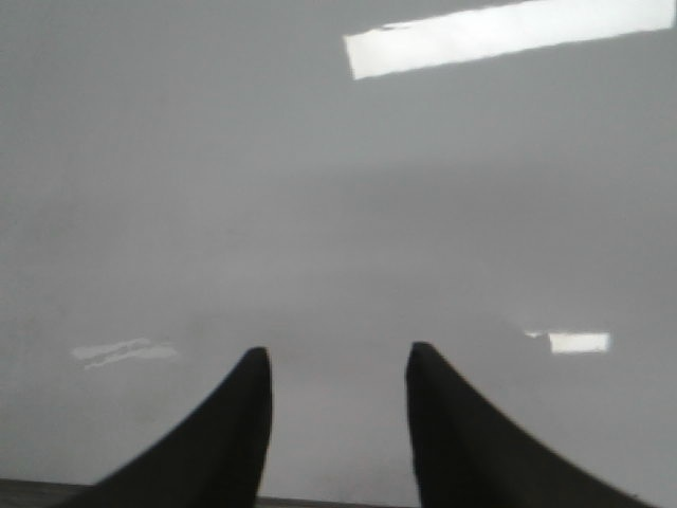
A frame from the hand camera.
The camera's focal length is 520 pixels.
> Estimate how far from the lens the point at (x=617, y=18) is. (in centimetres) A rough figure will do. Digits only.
24
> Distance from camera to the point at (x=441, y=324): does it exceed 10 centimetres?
Yep.
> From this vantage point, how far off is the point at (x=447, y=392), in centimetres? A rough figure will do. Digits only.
9
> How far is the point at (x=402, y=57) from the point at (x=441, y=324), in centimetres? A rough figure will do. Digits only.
13
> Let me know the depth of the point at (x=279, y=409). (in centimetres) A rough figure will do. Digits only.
26
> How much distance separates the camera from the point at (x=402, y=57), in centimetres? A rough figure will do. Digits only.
25
